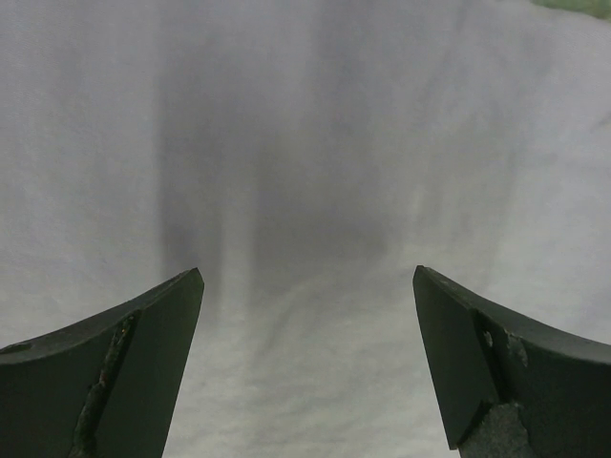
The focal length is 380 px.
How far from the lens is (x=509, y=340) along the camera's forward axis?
0.078 metres

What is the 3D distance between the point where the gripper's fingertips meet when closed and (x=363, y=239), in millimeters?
33

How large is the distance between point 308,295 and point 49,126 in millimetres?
123

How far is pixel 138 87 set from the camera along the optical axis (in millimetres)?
139

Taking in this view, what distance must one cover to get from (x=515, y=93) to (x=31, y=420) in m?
0.188

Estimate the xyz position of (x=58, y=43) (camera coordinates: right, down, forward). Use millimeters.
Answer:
(-90, -67, 132)

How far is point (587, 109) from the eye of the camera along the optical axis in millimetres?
164

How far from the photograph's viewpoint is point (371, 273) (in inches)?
6.70

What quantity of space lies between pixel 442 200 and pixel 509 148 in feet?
0.122

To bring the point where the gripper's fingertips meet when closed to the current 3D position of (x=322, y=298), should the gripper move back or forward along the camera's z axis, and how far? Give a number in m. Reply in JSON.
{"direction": "forward", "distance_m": 0.021}

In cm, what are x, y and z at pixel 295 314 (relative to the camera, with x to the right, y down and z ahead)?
(-0.7, 3.8, 17.0)

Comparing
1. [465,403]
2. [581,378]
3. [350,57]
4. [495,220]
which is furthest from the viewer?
[495,220]

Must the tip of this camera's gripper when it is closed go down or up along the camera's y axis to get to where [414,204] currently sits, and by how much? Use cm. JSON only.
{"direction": "up", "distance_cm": 3.0}

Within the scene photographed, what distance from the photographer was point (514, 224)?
173 millimetres

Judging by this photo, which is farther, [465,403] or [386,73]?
[386,73]

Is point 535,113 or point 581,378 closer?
point 581,378

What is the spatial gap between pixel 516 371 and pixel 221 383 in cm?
13.7

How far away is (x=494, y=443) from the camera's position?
0.085 meters

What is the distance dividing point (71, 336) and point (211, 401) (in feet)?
0.364

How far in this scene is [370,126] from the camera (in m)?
0.154

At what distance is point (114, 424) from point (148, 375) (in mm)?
18

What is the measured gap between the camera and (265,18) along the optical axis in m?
0.139

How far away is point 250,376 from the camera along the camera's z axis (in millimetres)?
176

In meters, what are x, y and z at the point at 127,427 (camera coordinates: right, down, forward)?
(-0.044, 0.048, 0.089)

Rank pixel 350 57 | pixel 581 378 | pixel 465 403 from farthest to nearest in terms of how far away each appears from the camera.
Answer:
pixel 350 57 > pixel 465 403 > pixel 581 378

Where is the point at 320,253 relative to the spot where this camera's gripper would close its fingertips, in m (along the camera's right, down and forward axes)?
(0.006, -0.009, 0.016)

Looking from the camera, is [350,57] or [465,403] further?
[350,57]
